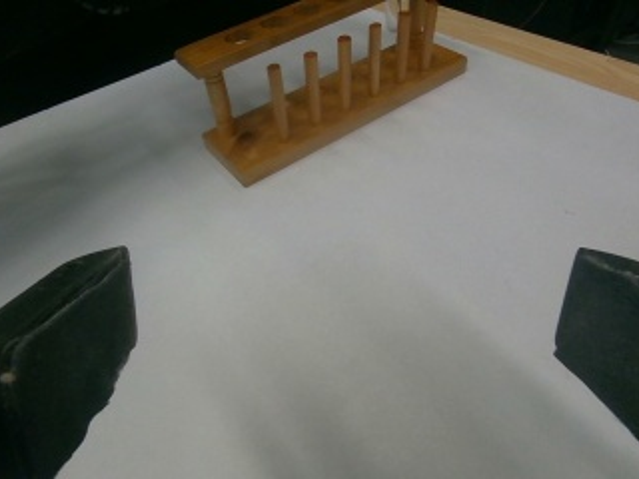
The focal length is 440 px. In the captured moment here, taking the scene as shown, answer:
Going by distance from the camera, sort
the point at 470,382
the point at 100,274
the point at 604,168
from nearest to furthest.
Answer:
the point at 100,274 → the point at 470,382 → the point at 604,168

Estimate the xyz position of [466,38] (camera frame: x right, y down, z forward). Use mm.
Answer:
(165, -226, 494)

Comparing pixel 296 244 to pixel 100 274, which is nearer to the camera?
pixel 100 274

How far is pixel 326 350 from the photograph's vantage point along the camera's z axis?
23.1 centimetres

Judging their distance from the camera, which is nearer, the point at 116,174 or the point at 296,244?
the point at 296,244

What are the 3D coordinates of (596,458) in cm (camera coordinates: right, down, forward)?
(11.7, 9.3, 18.9)

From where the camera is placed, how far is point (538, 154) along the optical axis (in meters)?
0.32

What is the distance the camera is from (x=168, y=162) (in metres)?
0.35

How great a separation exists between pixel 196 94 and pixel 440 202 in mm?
266

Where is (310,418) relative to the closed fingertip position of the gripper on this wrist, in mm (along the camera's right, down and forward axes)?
(-8, 79, 95)

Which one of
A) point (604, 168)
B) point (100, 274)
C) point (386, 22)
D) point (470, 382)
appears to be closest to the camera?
point (100, 274)

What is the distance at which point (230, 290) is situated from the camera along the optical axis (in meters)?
0.26

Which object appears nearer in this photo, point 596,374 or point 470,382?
point 596,374

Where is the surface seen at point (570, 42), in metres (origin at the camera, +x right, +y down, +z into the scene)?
(0.819, -0.645, 1.448)

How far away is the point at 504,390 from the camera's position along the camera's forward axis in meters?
0.21

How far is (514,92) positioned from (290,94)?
19.2 centimetres

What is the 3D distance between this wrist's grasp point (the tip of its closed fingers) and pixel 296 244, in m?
0.17

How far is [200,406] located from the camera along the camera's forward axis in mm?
215

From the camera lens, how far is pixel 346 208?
301mm

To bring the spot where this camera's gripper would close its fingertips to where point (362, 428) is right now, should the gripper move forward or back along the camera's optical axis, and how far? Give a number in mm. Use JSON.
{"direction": "forward", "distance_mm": 90}

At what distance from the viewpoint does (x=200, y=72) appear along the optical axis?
0.940 ft

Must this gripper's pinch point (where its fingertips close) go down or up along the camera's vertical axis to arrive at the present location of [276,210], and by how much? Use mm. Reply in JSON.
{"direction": "up", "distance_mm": 27}

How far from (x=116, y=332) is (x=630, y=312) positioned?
3.48 inches

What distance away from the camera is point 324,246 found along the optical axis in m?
0.28

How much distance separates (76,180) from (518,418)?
1.147 ft

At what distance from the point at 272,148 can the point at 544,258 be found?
0.20 meters

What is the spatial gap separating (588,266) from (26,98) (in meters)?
0.56
